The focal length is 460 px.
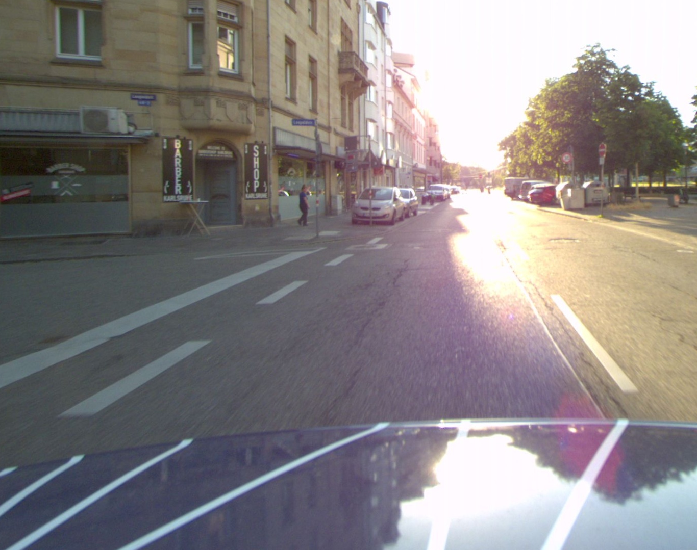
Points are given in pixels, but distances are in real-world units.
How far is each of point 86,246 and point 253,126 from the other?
5.87m

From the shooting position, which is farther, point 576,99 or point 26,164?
point 576,99

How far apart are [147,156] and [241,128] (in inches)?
108

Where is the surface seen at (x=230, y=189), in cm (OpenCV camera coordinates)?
(-396, -314, 1779)

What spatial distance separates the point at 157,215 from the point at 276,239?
137 inches

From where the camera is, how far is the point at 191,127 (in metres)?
15.6

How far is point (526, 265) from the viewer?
8884 millimetres

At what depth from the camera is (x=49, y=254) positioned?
14.6 m

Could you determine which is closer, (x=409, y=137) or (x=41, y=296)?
(x=41, y=296)

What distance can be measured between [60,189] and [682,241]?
17454mm

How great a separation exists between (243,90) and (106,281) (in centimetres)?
831

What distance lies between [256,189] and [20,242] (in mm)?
6260

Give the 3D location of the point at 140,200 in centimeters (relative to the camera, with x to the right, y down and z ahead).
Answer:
(-591, -237, 1566)

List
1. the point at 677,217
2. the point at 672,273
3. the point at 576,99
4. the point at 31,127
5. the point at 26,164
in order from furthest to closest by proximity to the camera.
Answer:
the point at 576,99, the point at 677,217, the point at 26,164, the point at 31,127, the point at 672,273

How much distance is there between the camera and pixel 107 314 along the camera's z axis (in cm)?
771

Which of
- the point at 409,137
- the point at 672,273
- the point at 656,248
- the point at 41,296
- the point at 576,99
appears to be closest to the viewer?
the point at 672,273

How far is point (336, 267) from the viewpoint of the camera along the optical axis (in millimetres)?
10220

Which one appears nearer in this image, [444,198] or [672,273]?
[672,273]

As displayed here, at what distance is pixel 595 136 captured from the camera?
1007 inches

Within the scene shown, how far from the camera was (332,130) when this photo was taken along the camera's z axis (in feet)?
80.7

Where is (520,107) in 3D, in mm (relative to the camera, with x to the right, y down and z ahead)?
(28211, -27389, 69740)

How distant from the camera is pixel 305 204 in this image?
1842 cm

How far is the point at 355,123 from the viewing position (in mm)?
29533
